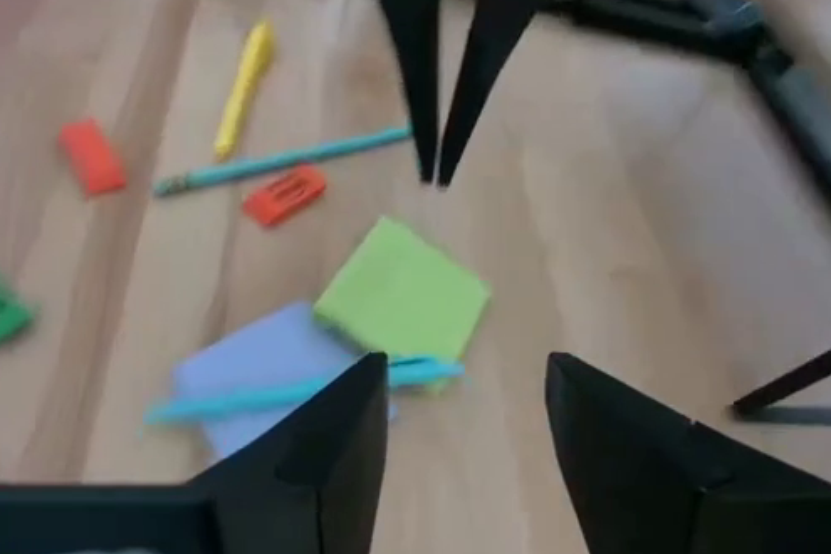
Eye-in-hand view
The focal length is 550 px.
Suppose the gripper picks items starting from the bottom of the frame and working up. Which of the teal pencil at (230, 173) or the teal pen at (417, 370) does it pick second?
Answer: the teal pencil
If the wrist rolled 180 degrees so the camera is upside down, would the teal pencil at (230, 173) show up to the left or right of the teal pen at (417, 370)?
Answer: right
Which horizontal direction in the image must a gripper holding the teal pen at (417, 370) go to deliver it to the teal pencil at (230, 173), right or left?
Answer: left
